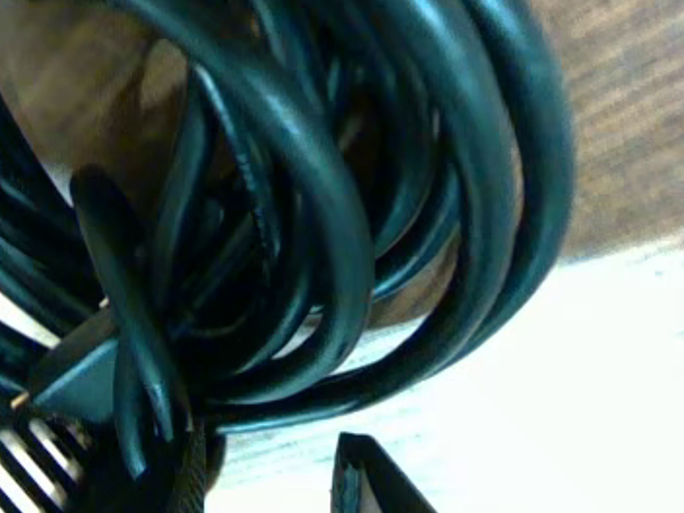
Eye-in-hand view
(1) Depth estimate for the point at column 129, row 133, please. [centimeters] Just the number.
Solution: 11.1
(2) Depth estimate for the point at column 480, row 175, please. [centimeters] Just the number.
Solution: 7.3
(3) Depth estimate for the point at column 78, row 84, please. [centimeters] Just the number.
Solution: 10.9
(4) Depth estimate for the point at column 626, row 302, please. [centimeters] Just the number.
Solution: 9.5
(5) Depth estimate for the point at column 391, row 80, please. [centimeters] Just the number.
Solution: 7.4
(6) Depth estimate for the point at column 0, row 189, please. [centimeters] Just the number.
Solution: 10.3
